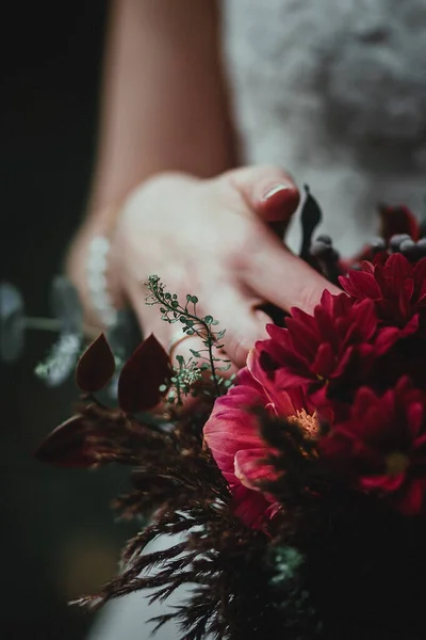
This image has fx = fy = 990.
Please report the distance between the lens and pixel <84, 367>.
488 millimeters
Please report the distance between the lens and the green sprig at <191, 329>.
468 millimeters
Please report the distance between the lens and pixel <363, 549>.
410 millimeters
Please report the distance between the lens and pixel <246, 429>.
432 millimeters
